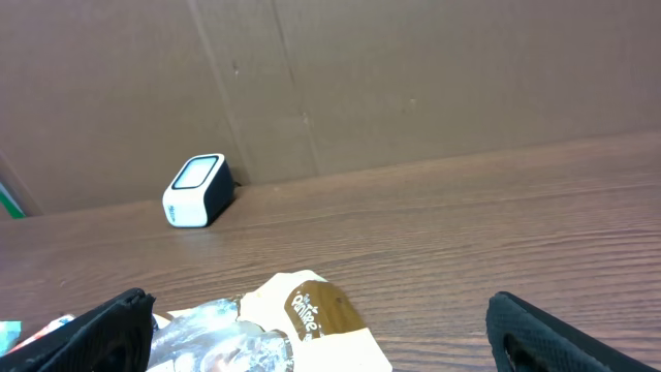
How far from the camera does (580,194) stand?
41.4 cm

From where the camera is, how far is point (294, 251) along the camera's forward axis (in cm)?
44.7

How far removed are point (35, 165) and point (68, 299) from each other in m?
0.515

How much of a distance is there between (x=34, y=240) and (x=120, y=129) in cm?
29.2

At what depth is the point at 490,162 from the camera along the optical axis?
1.788ft

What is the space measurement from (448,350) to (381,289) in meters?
0.092

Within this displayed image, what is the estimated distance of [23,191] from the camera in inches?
33.30

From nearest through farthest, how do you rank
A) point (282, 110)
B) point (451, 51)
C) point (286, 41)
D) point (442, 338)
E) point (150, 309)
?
point (150, 309) < point (442, 338) < point (451, 51) < point (286, 41) < point (282, 110)

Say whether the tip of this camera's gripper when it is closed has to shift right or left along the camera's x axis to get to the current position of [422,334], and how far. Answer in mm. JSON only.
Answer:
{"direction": "right", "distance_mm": 83}

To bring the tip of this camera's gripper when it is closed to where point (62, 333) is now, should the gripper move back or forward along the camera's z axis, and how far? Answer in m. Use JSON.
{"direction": "back", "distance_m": 0.028}

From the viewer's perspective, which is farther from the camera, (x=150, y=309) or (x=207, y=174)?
(x=207, y=174)

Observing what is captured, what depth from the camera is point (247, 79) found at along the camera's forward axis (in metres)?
0.598

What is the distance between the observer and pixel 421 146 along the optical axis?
1.959ft

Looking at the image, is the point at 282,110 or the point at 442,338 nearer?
the point at 442,338

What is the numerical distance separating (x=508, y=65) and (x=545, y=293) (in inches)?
14.36

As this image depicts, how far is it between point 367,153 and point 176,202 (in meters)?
0.344

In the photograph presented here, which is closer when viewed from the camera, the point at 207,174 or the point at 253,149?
the point at 207,174

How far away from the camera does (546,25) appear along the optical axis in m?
0.481

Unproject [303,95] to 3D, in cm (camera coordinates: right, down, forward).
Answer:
(-4.3, -15.7, 59.4)

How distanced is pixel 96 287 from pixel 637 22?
33.29 inches

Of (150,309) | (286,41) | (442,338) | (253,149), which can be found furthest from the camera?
(253,149)

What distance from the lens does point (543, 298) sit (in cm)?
29.5

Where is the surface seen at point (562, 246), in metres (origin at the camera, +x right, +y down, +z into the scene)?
(0.243, 0.064, 0.344)

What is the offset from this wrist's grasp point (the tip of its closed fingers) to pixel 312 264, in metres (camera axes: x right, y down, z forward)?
(-0.018, 0.063, 0.318)

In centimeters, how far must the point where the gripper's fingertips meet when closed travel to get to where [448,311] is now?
25.1

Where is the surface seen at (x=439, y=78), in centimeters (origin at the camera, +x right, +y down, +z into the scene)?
(18.1, -17.2, 54.0)

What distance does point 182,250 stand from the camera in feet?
1.688
